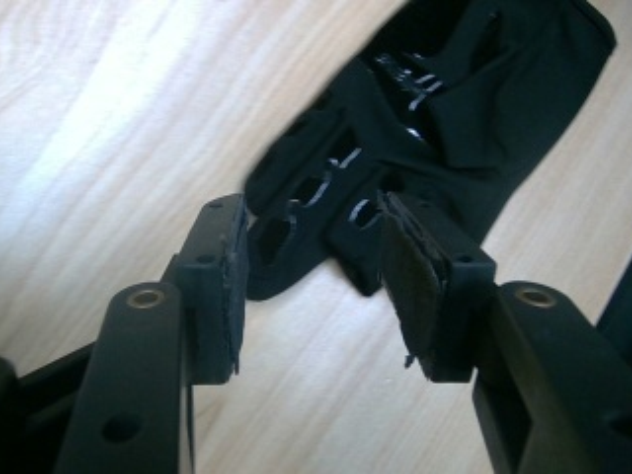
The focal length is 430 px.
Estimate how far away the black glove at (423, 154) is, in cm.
19.1
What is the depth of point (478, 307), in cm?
7.9
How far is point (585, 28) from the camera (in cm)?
21.4
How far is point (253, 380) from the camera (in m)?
0.169
